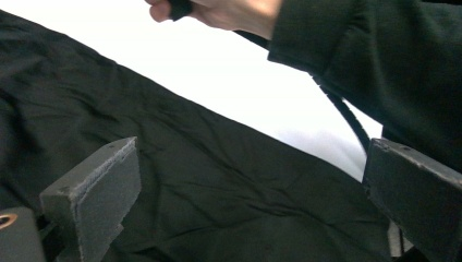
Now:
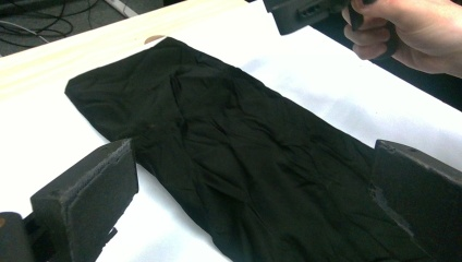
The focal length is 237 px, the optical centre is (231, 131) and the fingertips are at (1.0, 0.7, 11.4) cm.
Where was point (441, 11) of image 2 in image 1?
out of view
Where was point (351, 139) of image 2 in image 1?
[194, 105]
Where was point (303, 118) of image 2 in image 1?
[140, 87]
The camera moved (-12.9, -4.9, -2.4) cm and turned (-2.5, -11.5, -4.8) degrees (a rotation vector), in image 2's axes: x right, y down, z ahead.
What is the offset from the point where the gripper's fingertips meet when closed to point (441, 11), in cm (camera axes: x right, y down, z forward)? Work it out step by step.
Same point in image 1: out of view, so can't triangulate
Estimated depth ~ 19.3 cm
Right of the camera ~ 17.3 cm
Down from the camera ~ -9.8 cm
From the fingertips = (right, down, depth) - fingertips = (17.3, -9.8, 19.3) - (1.0, 0.7, 11.4) = (16.3, -10.5, 7.9) cm
Between the fingers? no
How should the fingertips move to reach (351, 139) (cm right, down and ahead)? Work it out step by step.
Same point in image 1: (194, 105)
Lens distortion: small
With the camera's turn undone = (194, 105) rotated by (2.5, 11.5, 4.8) degrees = (244, 94)
Parallax in x = 244 - 351 = -107 px
Pixels from centre = 244 - 231 = 13 px
Depth = (focal length * move right - pixels from centre * move ahead) / parallax = (237 * (-12.9) - 13 * (-2.4)) / (-107) = (-3057.3 - (-31.2)) / (-107) = -3026.1 / (-107) = 28.3 cm
Right of the camera = (x - centre x) * depth / focal length = (351 - 231) * 28.3 / 237 = 14.3 cm
Down from the camera = (y - centre y) * depth / focal length = (139 - 131) * 28.3 / 237 = 1.0 cm
From the fingertips = (right, down, depth) - fingertips = (14.3, 1.0, 28.3) - (1.0, 0.7, 11.4) = (13.3, 0.3, 16.9) cm
Between the fingers? no
